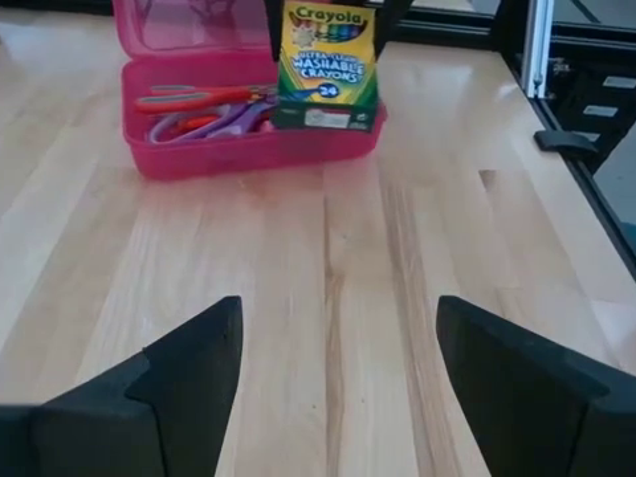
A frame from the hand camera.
Find the depth of the spot at x=361, y=198. [cm] Round it. Leave out the unit.

35

So how far away from us is the spot at x=486, y=355 in this picture in cm? Round it. Leave out the unit.

8

From this vantage point, how far off is the spot at x=596, y=312 in cm? Round it. Leave out the unit.

30

Is the spot at x=380, y=252 set back farther from the camera than the spot at x=159, y=404? True or false?

true

What depth would a depth sensor at the camera report for the spot at x=388, y=444 in cm? Round it. Leave out the unit.

23

Please report the distance between the lens and the spot at x=28, y=162. [cm] Round it. Leave out the unit.

34

